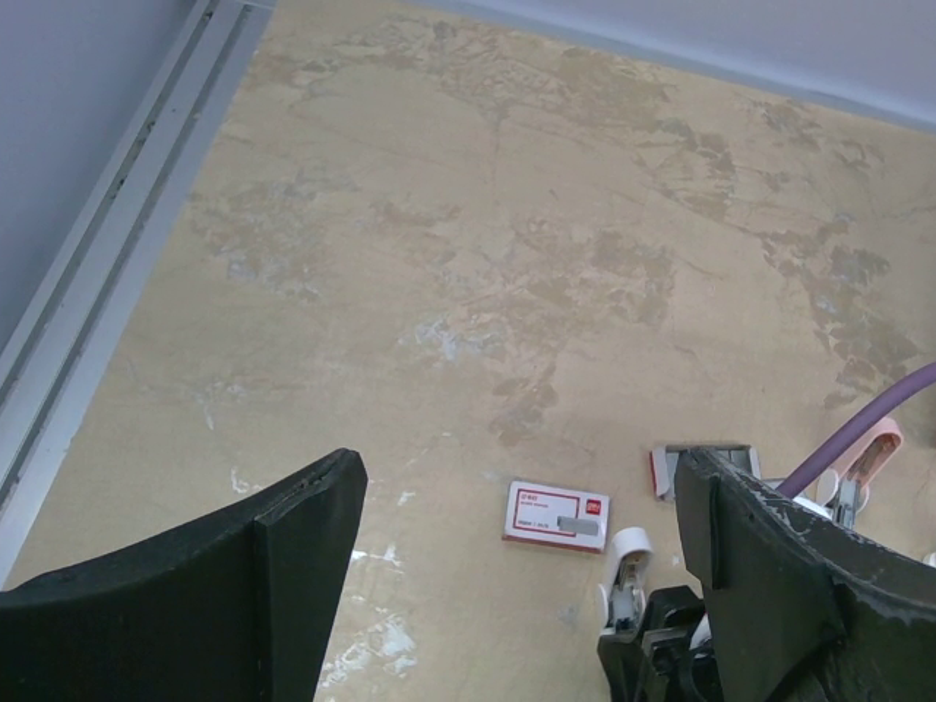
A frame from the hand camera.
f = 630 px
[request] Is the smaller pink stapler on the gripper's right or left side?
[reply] Right.
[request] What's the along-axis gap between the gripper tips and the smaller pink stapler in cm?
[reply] Around 15.4 cm.
